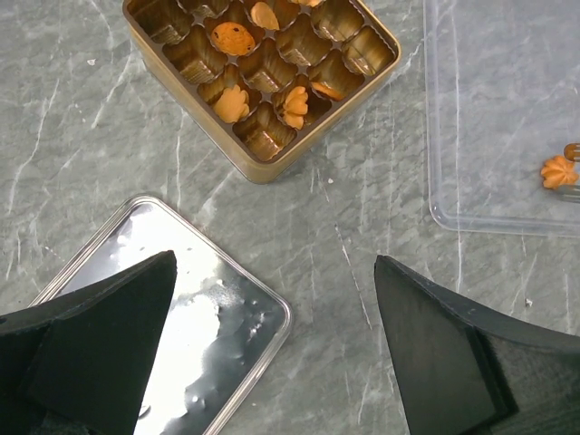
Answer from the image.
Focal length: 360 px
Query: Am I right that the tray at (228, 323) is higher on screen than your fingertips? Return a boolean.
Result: false
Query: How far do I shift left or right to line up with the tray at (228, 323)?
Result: 4.9 centimeters left
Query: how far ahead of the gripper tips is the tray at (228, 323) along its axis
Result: roughly 4.9 centimeters
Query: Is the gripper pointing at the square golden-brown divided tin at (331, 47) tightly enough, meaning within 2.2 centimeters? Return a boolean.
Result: false
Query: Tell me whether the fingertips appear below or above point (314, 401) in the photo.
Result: above
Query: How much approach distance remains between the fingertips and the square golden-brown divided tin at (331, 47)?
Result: roughly 24.6 centimeters
